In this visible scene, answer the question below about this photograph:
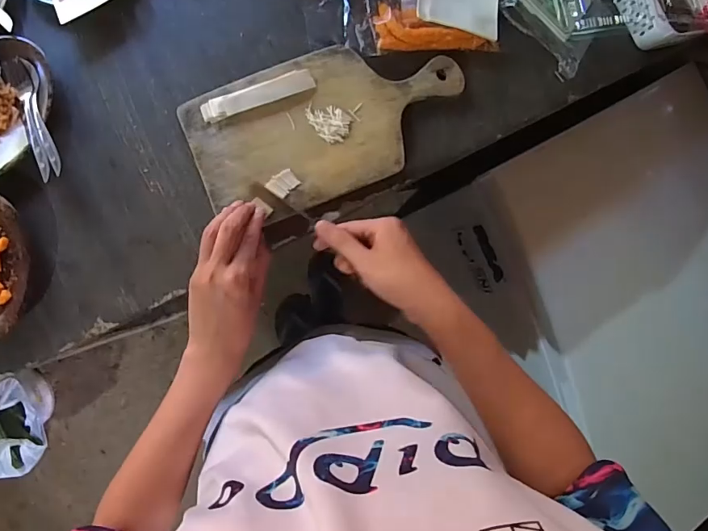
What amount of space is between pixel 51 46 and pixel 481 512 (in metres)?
0.65

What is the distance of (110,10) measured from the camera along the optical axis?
19.70 inches

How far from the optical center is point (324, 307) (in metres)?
1.47

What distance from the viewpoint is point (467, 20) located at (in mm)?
536

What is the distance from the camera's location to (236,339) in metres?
0.47

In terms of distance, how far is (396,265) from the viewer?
17.62 inches

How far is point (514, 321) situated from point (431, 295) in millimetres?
422

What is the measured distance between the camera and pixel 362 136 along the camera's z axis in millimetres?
523

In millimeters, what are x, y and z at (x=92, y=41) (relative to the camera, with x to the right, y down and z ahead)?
(-306, -278, 498)

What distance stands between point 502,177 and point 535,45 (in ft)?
0.60

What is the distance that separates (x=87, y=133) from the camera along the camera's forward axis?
1.626 ft

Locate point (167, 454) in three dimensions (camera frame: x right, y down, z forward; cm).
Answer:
(-17.7, 19.3, 44.6)

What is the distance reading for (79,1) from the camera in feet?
1.56

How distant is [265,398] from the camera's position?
433mm

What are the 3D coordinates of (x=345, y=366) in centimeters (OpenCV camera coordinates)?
(-0.6, 9.3, 45.5)
